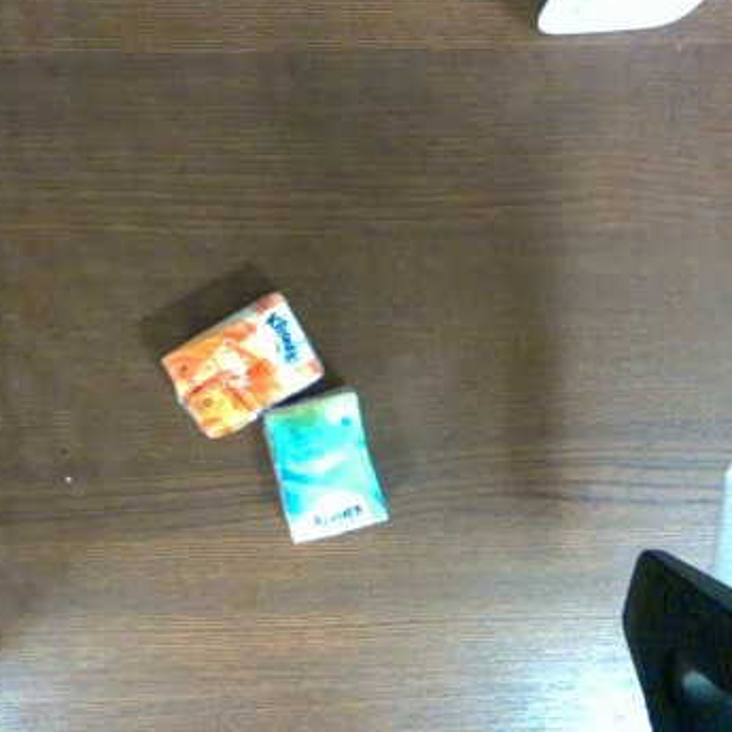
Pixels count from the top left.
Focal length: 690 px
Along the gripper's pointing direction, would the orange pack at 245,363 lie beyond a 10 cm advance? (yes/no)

yes

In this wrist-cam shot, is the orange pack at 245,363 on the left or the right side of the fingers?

left

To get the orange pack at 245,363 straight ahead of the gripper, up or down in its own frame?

down

